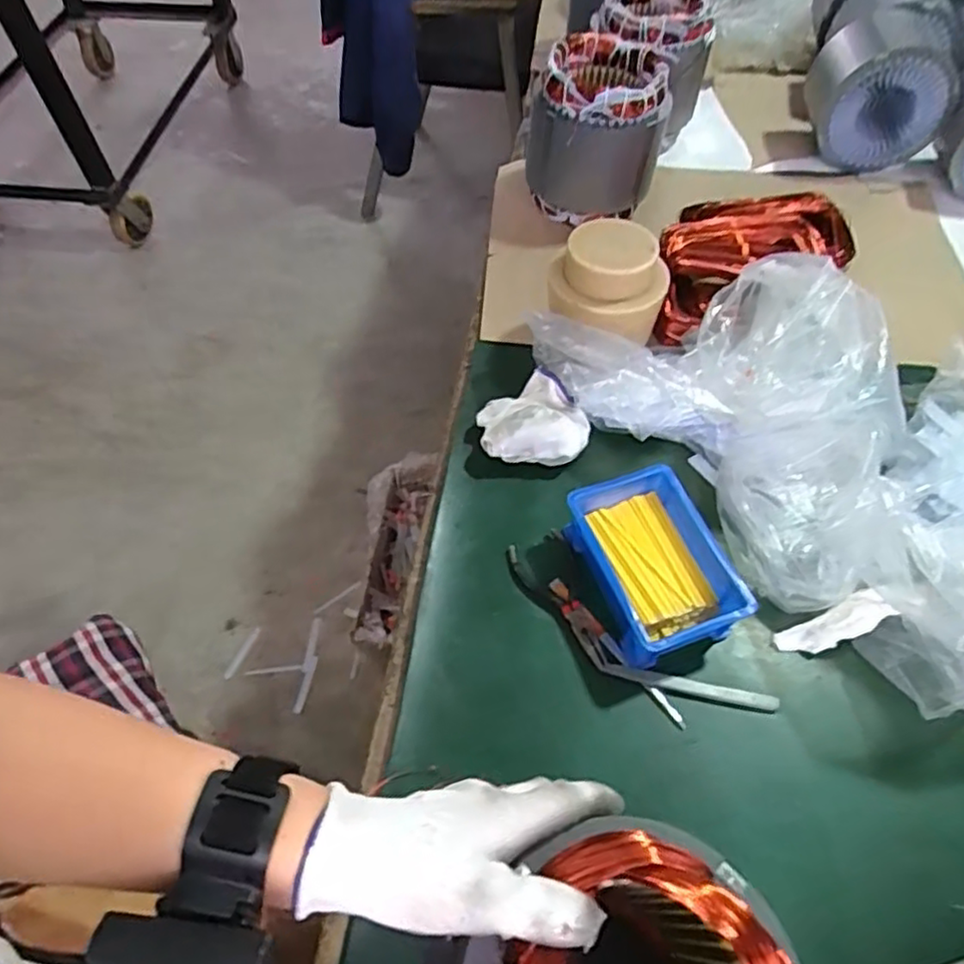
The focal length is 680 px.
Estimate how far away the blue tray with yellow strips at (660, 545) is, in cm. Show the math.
Opposite edges: (618, 476), (699, 642)
Actual size ≈ 15.1 cm
Size in the image = sqrt((699 - 618)^2 + (642 - 476)^2) = 185 px
Distance from the camera = focal length * actual size / size in the image = 680 * 15.1 / 185 = 55.5 cm
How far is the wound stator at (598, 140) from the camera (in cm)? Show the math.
Opposite edges: (593, 32), (593, 218)
Actual size ≈ 22.8 cm
Size in the image = 218 - 32 = 186 px
Distance from the camera = focal length * actual size / size in the image = 680 * 22.8 / 186 = 83.4 cm
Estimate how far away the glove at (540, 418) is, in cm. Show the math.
Opposite edges: (485, 453), (567, 396)
Actual size ≈ 9.5 cm
Size in the image = sqrt((567 - 485)^2 + (453 - 396)^2) = 100 px
Distance from the camera = focal length * actual size / size in the image = 680 * 9.5 / 100 = 64.6 cm
